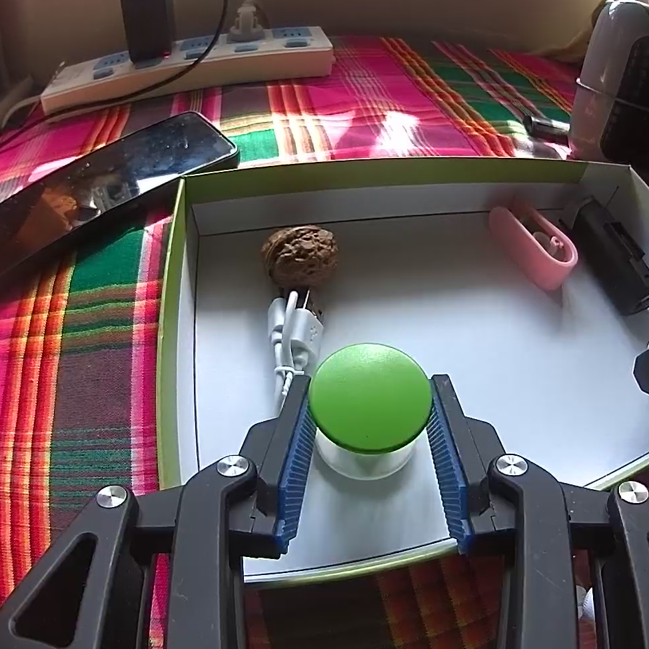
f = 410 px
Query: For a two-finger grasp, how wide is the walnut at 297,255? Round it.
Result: Roughly 1 inch.
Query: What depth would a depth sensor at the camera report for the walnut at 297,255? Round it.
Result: Roughly 6 inches.
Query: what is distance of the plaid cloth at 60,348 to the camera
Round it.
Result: Roughly 5 inches.
